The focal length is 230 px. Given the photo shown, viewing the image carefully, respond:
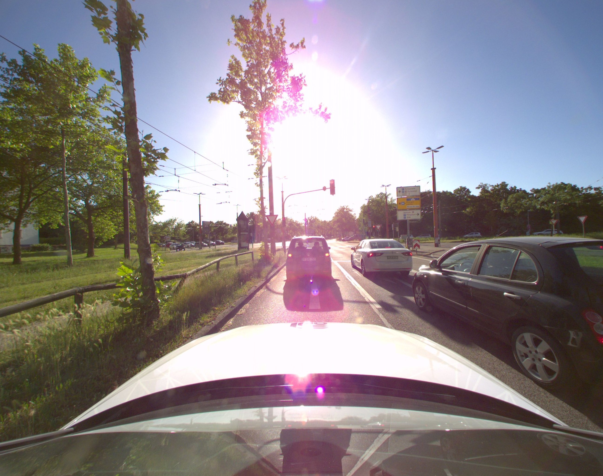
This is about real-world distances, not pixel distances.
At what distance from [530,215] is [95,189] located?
278 ft

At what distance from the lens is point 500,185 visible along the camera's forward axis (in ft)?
207

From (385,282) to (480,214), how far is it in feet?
231

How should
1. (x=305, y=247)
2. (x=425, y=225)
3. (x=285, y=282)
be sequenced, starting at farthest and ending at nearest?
(x=425, y=225) > (x=305, y=247) > (x=285, y=282)

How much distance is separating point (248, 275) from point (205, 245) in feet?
191

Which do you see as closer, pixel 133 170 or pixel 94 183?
pixel 133 170

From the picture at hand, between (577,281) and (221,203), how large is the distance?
23429 millimetres

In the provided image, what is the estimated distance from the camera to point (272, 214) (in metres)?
14.7

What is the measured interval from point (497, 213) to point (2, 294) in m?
79.4

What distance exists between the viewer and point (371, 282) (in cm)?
762

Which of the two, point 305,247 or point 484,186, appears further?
point 484,186

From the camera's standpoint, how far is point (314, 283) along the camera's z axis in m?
7.67

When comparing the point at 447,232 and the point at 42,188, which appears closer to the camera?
the point at 42,188

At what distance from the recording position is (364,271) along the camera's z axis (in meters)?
8.80

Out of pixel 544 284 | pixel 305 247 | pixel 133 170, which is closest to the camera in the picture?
pixel 544 284

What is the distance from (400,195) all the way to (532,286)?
70.2 feet

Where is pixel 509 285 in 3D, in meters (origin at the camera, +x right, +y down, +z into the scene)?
(2.52, 0.59, 2.79)

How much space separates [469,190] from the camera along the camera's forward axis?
214 ft

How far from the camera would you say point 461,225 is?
205 feet

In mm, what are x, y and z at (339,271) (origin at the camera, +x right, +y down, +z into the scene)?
(1494, 1533, 9971)

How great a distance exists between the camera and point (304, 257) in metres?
8.19

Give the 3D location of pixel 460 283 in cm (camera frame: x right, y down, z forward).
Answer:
(242, 72, 351)

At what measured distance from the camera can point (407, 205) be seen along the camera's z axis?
2211cm
